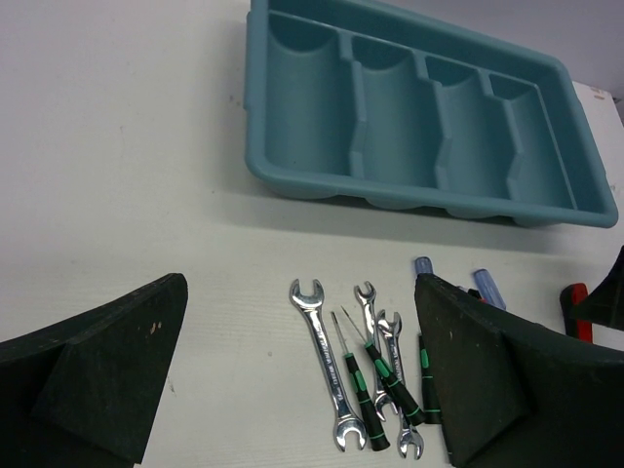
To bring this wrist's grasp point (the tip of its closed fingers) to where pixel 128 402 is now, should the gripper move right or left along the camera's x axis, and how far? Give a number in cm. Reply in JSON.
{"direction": "left", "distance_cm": 4.5}

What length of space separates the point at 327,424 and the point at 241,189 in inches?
10.53

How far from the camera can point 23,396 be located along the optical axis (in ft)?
0.218

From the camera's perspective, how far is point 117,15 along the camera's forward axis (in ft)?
1.522

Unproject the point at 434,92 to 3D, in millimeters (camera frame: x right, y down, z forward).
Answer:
(159, -196, 505)

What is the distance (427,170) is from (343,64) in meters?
0.174

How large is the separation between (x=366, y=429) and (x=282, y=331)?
13.0 cm

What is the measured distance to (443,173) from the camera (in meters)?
0.484

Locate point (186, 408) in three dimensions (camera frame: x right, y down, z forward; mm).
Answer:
(-117, 154, 343)

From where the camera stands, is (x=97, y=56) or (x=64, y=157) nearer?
(x=64, y=157)

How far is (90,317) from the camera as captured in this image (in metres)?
0.097

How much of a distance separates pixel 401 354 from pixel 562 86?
500 mm

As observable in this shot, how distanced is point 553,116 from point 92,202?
2.172 feet

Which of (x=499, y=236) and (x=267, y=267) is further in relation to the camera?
(x=499, y=236)

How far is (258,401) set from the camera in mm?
365

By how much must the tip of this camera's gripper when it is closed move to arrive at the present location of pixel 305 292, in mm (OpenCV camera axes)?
(-4, 42, 270)

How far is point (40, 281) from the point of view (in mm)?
340

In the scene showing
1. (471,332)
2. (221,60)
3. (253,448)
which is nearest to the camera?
(471,332)

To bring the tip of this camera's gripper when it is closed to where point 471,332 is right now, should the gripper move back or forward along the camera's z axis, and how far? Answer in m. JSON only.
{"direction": "back", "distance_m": 0.053}

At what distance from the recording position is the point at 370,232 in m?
0.476

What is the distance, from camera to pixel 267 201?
444 mm

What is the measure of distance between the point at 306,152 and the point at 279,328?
0.219 meters

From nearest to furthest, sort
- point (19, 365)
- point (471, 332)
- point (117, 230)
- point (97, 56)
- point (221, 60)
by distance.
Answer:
point (19, 365) < point (471, 332) < point (117, 230) < point (97, 56) < point (221, 60)

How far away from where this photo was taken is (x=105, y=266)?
1.189ft

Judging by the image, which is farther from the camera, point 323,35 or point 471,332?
point 323,35

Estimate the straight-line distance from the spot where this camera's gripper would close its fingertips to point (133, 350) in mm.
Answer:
65

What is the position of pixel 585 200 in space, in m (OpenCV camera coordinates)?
(0.388, -0.055, 0.539)
